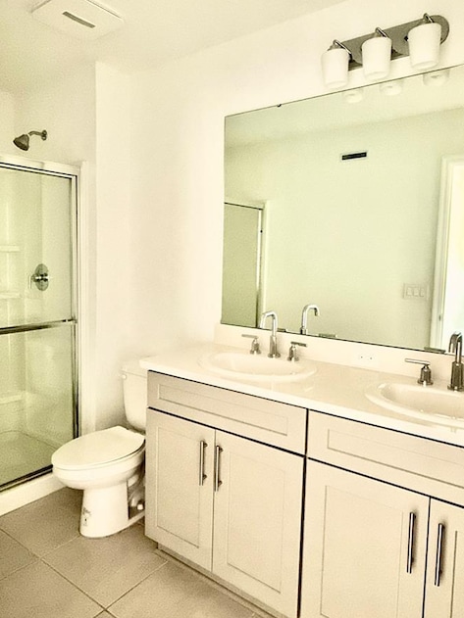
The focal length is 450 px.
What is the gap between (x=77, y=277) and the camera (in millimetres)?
2570

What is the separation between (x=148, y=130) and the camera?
2.48 metres

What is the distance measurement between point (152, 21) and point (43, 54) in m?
0.72

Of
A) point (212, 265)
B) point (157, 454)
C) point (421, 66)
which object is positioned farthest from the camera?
point (212, 265)

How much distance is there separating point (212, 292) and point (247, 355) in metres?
0.43

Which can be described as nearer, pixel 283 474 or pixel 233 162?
pixel 283 474

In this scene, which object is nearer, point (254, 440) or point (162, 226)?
point (254, 440)

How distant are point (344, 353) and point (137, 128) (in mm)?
1724

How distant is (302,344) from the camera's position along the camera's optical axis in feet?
6.53

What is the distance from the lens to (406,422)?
1.25 meters

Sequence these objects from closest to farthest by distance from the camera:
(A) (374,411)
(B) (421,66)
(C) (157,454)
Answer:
(A) (374,411), (B) (421,66), (C) (157,454)

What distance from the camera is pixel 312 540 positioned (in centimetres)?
148

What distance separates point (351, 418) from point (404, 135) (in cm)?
112

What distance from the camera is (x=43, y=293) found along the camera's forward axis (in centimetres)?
258

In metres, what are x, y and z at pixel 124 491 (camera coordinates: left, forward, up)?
(0.52, 2.16, -0.88)

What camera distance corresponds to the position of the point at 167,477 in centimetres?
188

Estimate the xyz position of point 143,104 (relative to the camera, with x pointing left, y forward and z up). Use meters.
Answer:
(0.51, 2.49, 1.18)

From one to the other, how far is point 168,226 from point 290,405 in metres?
1.34

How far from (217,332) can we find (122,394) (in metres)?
0.83

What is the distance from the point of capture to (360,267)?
1.88 meters

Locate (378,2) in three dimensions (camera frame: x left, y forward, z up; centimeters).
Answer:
(-57, 172, 121)

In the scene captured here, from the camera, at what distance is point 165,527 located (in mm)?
1914

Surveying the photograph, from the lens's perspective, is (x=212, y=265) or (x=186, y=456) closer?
(x=186, y=456)
